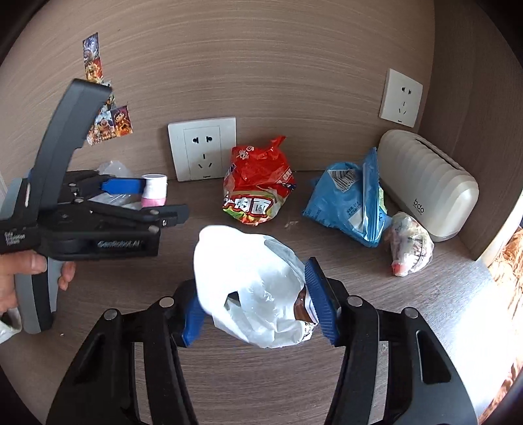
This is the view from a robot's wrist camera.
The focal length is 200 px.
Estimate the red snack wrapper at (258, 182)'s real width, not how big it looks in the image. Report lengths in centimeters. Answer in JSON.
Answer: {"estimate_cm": 7.2}
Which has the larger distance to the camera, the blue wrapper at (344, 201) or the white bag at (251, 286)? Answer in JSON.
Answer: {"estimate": "blue wrapper"}
